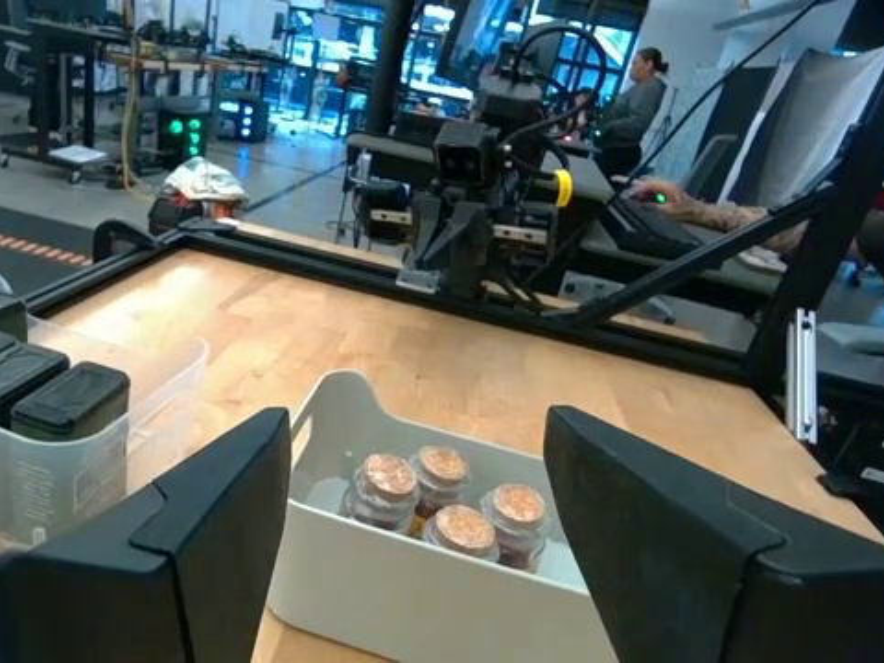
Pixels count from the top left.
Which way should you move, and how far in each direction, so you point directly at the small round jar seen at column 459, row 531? The offset is 39 mm right and 132 mm down.
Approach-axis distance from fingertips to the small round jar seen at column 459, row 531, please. Looks like 144 mm.
